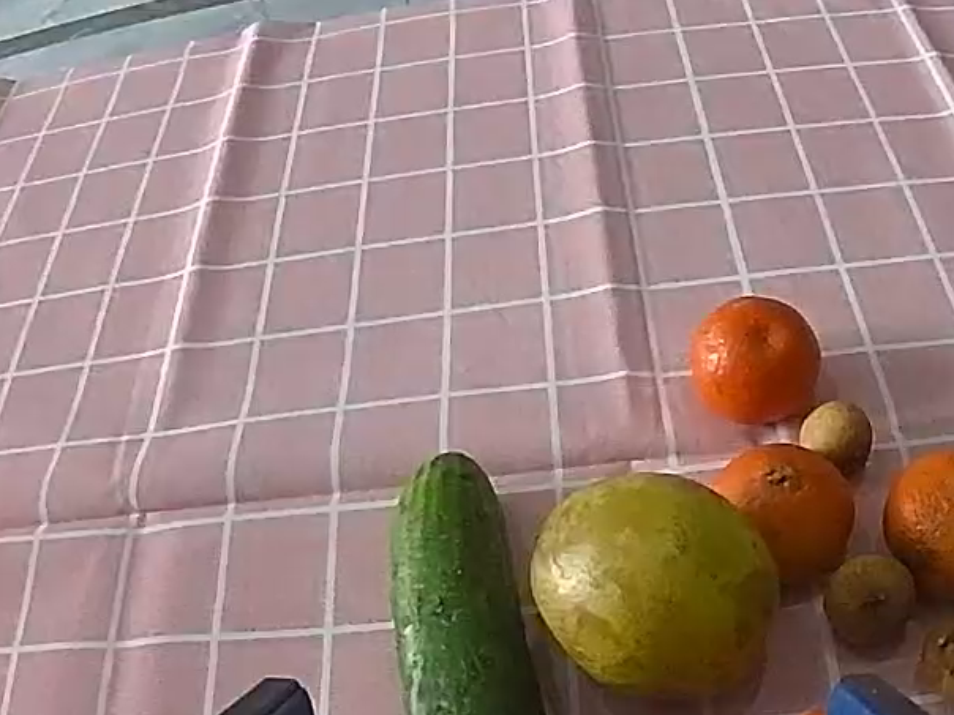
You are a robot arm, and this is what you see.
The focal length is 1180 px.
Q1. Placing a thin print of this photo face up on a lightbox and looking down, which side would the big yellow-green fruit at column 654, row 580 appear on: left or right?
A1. right

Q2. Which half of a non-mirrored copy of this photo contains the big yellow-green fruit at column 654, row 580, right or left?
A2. right

